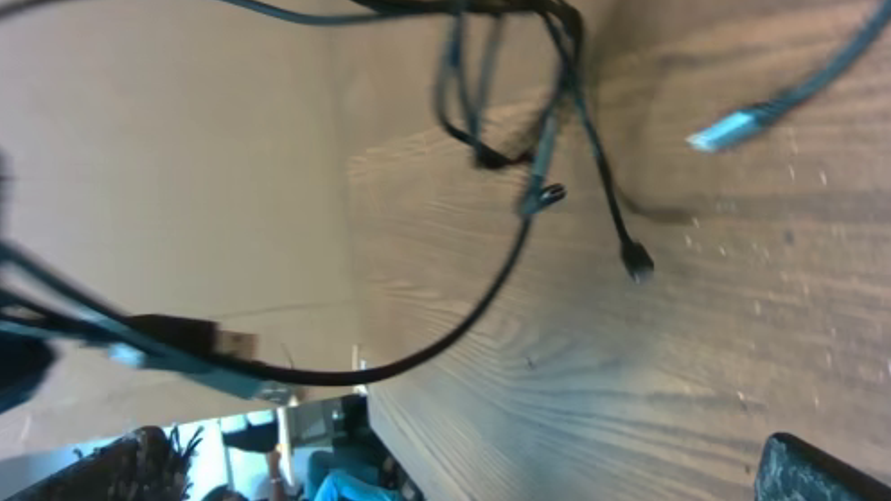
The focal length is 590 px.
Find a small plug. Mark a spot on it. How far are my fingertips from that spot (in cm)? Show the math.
Where the fingertips would meet: pixel (475, 461), depth ≈ 9.5 cm
Small plug: pixel (739, 124), depth ≈ 24.3 cm
Ahead = object depth − fingertip depth = 24.3 − 9.5 = 14.8 cm
Right of the fingertips ≈ 11.0 cm
Down from the fingertips ≈ -8.6 cm
Straight-line distance = √(ahead² + right² + down²) = √(14.8² + 11.0² + (-8.6)²) = 20.3 cm
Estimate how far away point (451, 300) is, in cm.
55.5
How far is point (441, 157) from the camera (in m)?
0.546
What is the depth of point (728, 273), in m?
0.257
